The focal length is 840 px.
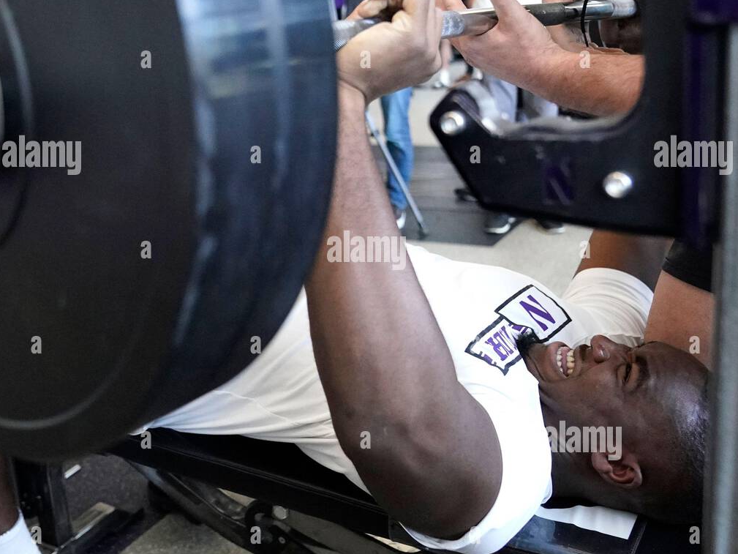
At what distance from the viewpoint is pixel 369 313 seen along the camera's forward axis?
2.57 feet

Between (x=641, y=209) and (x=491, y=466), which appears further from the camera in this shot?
(x=491, y=466)

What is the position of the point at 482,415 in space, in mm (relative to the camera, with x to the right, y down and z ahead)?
(124, 151, 921)

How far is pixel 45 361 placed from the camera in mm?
545

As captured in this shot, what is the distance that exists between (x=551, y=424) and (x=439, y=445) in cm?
28

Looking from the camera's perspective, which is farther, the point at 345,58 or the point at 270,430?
the point at 270,430

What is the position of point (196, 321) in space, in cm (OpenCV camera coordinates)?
(-10, 2, 47)

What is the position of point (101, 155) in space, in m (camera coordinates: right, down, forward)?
(-0.15, -0.07, 0.48)

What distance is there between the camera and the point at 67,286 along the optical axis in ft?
1.69

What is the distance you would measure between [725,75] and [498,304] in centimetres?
76

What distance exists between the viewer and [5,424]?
58cm

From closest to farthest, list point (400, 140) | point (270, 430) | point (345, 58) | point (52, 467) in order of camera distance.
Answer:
point (345, 58)
point (270, 430)
point (52, 467)
point (400, 140)

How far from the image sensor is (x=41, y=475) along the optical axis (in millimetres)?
1448

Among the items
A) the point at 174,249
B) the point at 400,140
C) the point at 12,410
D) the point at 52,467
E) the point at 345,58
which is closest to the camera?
the point at 174,249

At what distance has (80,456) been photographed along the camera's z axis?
531mm

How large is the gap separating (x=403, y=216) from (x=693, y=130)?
260cm

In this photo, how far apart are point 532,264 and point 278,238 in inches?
85.5

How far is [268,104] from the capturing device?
467 mm

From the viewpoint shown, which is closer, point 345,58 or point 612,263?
point 345,58

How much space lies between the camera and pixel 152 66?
0.43 metres

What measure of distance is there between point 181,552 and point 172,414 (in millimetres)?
506

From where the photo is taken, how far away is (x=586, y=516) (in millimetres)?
1019

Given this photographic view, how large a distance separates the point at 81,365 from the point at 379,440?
362 mm
